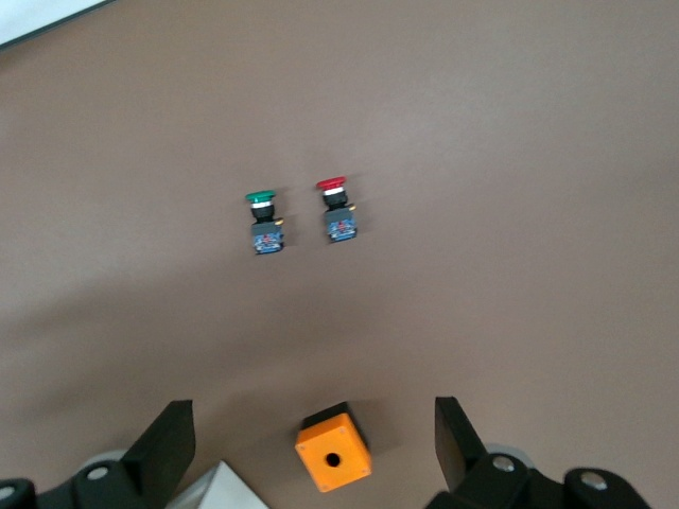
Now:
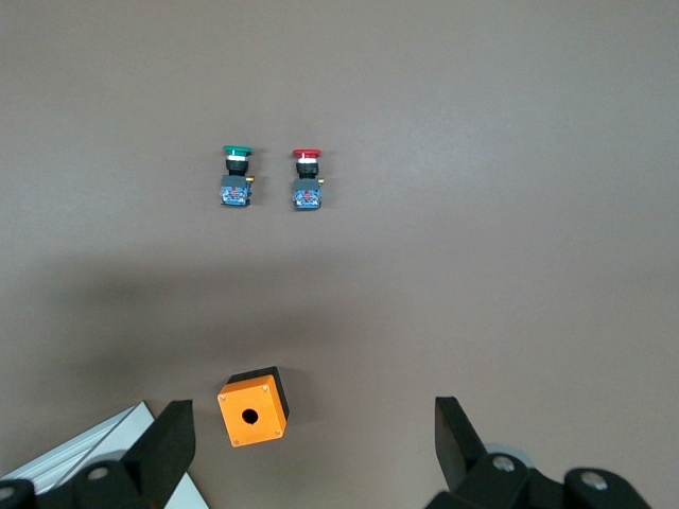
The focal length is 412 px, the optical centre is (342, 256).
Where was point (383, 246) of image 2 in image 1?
[430, 259]
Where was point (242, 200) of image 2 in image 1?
[276, 246]
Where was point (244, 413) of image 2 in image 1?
[326, 458]
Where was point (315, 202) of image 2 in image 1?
[351, 230]
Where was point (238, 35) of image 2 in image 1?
[234, 78]
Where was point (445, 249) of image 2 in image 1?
[495, 248]
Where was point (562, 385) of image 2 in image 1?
[652, 362]
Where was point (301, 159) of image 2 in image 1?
[327, 191]
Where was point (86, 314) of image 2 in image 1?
[149, 388]
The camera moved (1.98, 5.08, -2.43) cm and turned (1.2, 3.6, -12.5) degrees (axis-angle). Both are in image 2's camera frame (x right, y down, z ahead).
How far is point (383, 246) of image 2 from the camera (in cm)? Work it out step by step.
Same point in image 1: (430, 259)
Lens distortion: small
Corrected for the turn = (430, 259) rotated by (-1.2, -3.6, 12.5) degrees = (400, 283)
Disparity in y = 283 - 246 = 37 px
Pixels from centre = 283 - 256 = 27 px
Depth = (focal length · move down - pixels from centre · move ahead) / disparity = (412 · 5.08 - 27 · (-2.43)) / 37 = (2092.96 - (-65.61)) / 37 = 2158.57 / 37 = 58.3 cm
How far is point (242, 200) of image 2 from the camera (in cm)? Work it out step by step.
Same point in image 1: (276, 246)
Lens distortion: small
Corrected for the turn = (276, 246) rotated by (-1.2, -3.6, 12.5) degrees = (252, 237)
Disparity in y = 237 - 200 = 37 px
Pixels from centre = 237 - 256 = -19 px
Depth = (focal length · move down - pixels from centre · move ahead) / disparity = (412 · 5.08 - (-19) · (-2.43)) / 37 = (2092.96 - 46.17) / 37 = 2046.79 / 37 = 55.3 cm
